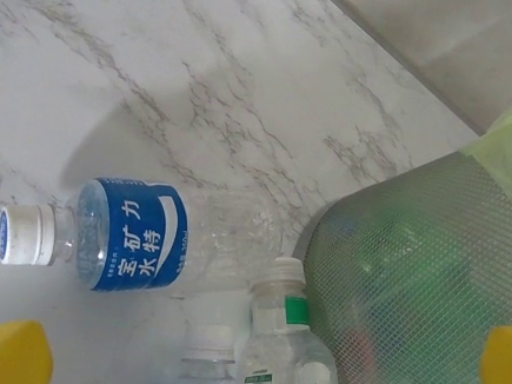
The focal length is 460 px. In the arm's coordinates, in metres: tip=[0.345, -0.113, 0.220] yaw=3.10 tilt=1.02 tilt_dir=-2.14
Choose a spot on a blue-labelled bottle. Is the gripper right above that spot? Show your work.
Blue-labelled bottle: at (122, 237)
Going straight down, the gripper lands at: (25, 345)
Error right in the picture ≈ 0.024 m
Error up in the picture ≈ 0.053 m
Picture right, in the arm's axes = (cos(yaw), sin(yaw)) = (cos(3.10), sin(3.10)) = (-0.999, 0.042)
Picture up, in the arm's axes = (-sin(yaw), cos(yaw)) = (-0.042, -0.999)
Move = error right * picture right + error up * picture up = 0.024 * (-0.999, 0.042) + 0.053 * (-0.042, -0.999) = (-0.026, -0.052) m
New position = tip + move = (0.345, -0.113) + (-0.026, -0.052) = (0.319, -0.165) m
Length of the move = sqrt((-0.026)^2 + (-0.052)^2) = 0.058 m
Lined up (within 0.02 m)? 0.058 >= 0.02, so no
